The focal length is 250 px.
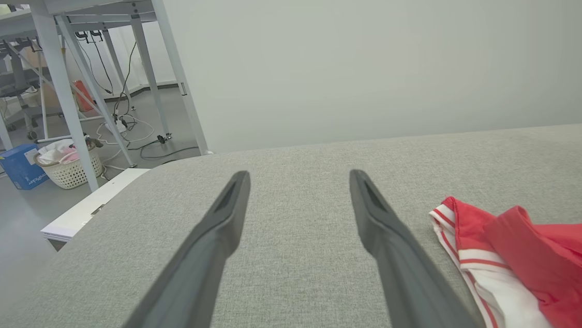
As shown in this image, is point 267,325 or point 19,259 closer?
point 267,325

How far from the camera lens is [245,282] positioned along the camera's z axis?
243mm

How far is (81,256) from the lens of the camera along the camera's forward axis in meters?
0.308

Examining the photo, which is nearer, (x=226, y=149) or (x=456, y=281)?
(x=456, y=281)

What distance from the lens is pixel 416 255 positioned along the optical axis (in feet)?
0.225

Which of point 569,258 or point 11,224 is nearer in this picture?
point 569,258

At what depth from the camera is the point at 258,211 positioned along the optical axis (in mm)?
323

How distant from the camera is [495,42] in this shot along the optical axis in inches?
21.88

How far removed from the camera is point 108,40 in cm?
222.2

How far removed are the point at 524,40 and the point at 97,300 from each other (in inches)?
35.01

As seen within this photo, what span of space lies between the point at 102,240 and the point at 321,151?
35.4 centimetres

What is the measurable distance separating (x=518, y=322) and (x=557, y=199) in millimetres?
189

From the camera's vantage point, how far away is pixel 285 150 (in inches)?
19.03

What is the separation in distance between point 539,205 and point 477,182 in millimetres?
64

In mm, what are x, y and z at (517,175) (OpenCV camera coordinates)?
(293, 15, 319)

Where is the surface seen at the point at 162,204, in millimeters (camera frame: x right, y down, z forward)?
(-191, 61, 374)

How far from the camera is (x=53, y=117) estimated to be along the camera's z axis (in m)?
2.352
